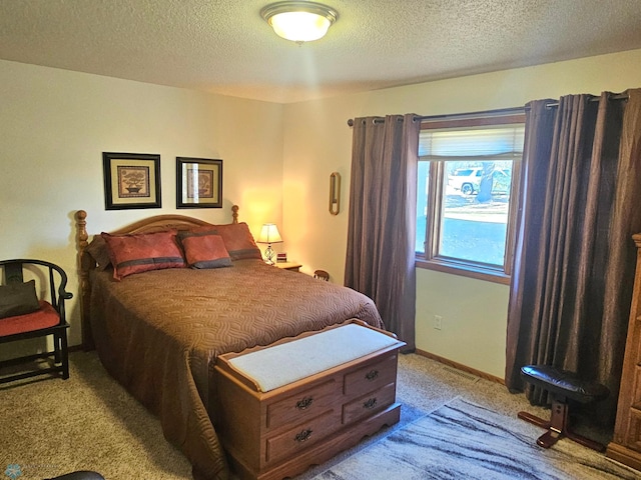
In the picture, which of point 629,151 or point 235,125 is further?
point 235,125

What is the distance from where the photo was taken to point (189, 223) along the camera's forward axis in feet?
14.0

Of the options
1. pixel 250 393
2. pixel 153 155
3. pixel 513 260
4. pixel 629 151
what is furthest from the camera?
pixel 153 155

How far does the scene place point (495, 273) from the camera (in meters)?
3.35

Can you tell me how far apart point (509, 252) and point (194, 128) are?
293 cm

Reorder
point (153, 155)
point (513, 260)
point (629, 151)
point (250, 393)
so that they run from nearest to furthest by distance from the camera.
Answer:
point (250, 393), point (629, 151), point (513, 260), point (153, 155)

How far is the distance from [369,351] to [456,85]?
2138 mm

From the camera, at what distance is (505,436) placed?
2633 millimetres

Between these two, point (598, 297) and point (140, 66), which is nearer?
point (598, 297)

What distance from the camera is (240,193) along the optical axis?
15.3ft

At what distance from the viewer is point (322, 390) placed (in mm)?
2295

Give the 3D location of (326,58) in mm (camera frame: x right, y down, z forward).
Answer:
(36, -1178, 2938)

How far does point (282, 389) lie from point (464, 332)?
193 cm

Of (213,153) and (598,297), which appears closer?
(598,297)

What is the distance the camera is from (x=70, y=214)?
3.60 meters

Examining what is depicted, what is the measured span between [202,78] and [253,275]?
1625mm

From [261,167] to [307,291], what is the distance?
2.04 meters

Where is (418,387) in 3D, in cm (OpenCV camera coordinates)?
(70, 105, 324)

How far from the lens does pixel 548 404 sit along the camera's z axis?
116 inches

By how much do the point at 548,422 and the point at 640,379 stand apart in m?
0.62

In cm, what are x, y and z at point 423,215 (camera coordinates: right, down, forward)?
(87, -21, 383)

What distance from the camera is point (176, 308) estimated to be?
2707mm

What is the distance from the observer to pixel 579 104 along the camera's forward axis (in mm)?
2664
